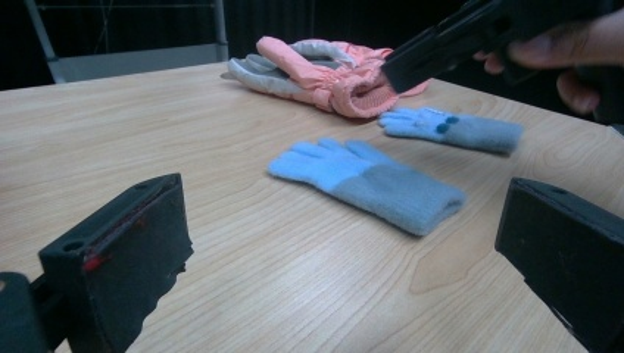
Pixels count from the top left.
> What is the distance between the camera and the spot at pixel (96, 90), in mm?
386 millimeters or so.
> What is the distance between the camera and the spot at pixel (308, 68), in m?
0.349 meters.
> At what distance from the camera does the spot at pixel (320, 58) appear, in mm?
406 millimeters from the camera.
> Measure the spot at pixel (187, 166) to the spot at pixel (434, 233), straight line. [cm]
Straight line: 18.4 centimeters.
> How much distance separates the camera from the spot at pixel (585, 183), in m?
It's roughly 0.251 meters from the lens.
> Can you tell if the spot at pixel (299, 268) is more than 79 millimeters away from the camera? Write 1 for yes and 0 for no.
1
